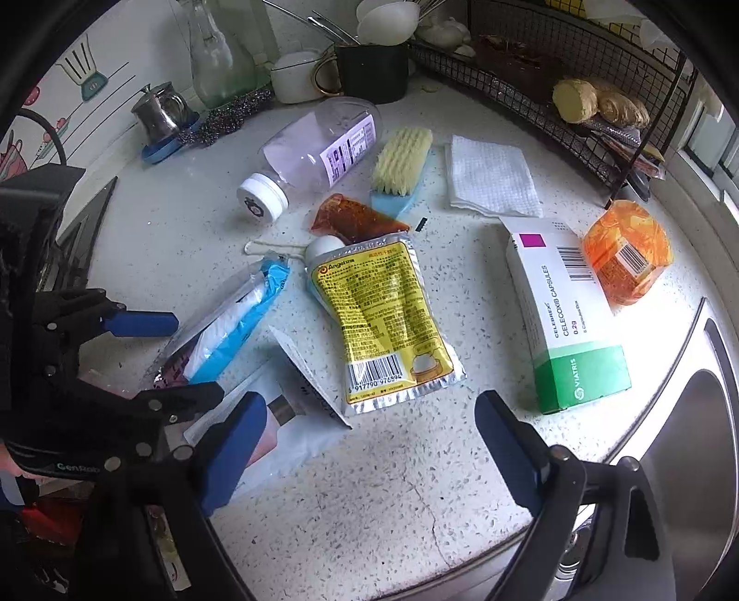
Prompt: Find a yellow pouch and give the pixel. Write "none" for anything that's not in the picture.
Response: (384,319)

